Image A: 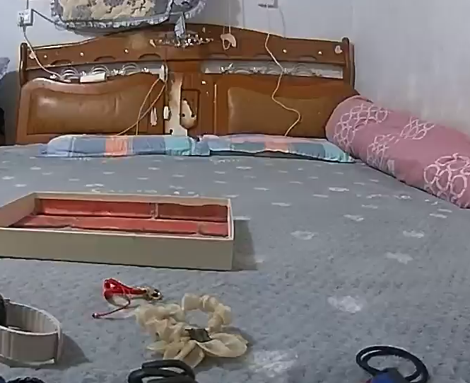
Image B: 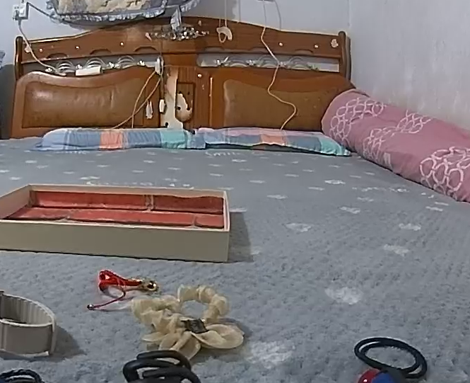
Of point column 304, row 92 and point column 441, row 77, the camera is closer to point column 441, row 77.
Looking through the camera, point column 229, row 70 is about 2.19 meters away.
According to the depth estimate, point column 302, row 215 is 0.68 meters from the camera.
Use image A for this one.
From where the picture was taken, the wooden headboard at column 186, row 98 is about 2.14 meters away.
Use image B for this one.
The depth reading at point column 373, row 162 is 1.59 meters.
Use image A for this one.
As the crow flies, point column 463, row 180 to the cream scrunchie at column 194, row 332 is 0.92 meters.
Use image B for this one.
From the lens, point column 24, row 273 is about 0.39 meters away.
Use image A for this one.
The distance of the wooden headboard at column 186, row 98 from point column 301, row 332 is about 1.93 meters.
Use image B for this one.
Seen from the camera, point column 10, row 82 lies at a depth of 2.10 meters.
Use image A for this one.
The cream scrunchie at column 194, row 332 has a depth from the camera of 0.28 meters.
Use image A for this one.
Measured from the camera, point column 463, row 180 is 0.97 meters away.
